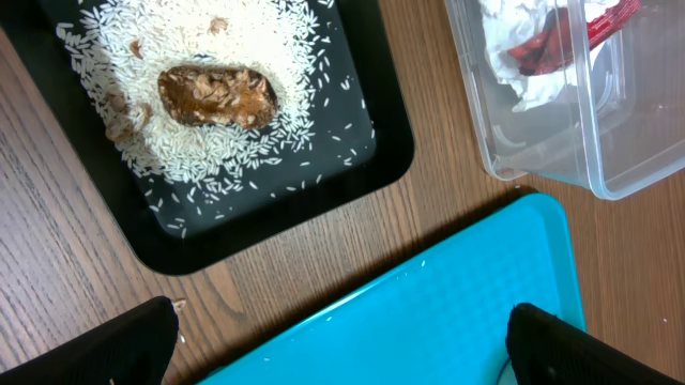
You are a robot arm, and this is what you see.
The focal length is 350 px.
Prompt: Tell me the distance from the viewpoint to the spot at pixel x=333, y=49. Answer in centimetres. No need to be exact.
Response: The depth is 25 centimetres.

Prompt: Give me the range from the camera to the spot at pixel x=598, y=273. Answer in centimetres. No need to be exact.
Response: 40 centimetres or so.

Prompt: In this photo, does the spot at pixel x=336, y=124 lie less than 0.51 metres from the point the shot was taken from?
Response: yes

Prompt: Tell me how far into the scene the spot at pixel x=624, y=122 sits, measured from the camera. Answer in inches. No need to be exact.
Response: The spot at pixel x=624, y=122 sits about 13 inches away.

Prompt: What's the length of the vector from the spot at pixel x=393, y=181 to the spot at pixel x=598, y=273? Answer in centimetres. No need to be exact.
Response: 32 centimetres or so.

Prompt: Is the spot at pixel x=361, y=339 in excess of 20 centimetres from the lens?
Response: yes

